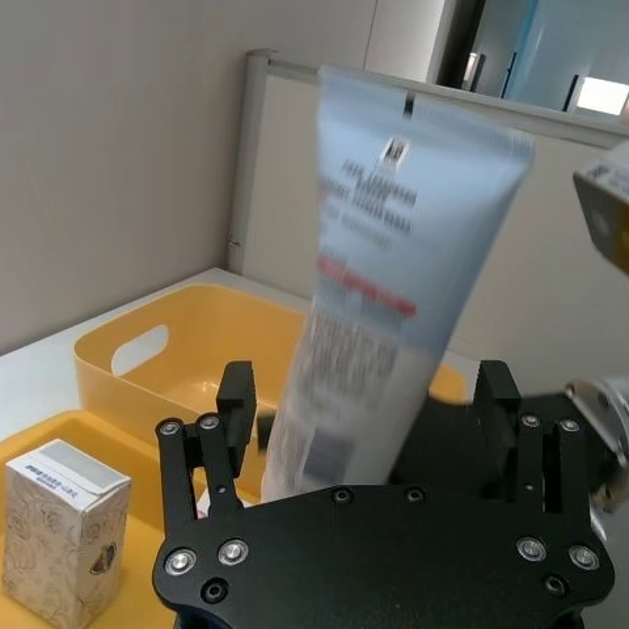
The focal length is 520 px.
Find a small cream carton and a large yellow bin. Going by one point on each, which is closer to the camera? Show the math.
Small cream carton: pixel (66, 498), depth ≈ 27.8 cm
Large yellow bin: pixel (209, 326), depth ≈ 52.8 cm
Depths: 27.8 < 52.8
Closer: small cream carton
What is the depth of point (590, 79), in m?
3.473
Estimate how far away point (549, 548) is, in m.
0.113
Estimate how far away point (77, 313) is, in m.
0.647
